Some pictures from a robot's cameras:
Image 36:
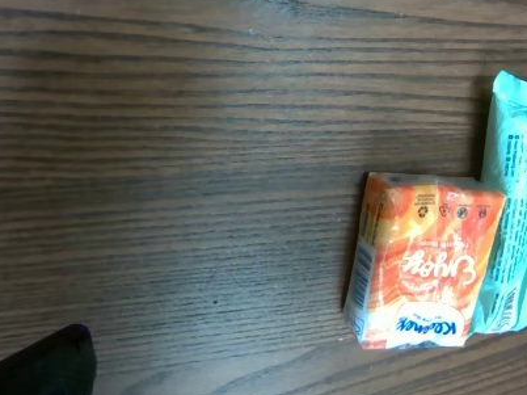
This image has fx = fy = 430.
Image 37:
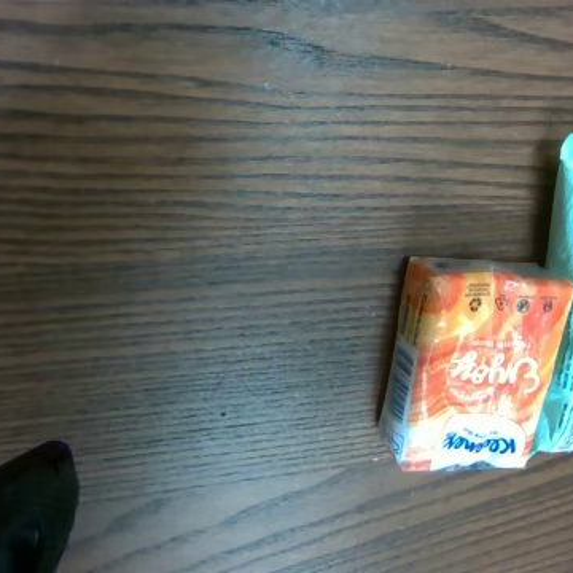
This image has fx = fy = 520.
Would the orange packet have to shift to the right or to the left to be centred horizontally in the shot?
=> left
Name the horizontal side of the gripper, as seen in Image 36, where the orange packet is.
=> right
